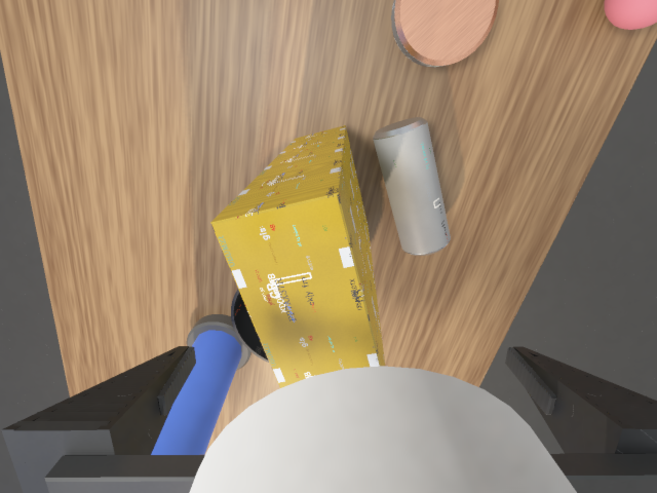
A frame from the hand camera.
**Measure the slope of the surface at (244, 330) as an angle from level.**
About 81°.

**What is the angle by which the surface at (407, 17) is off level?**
About 0°.

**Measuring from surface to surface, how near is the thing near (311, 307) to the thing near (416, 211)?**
About 2.4 centimeters.

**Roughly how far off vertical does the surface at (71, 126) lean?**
About 90°.

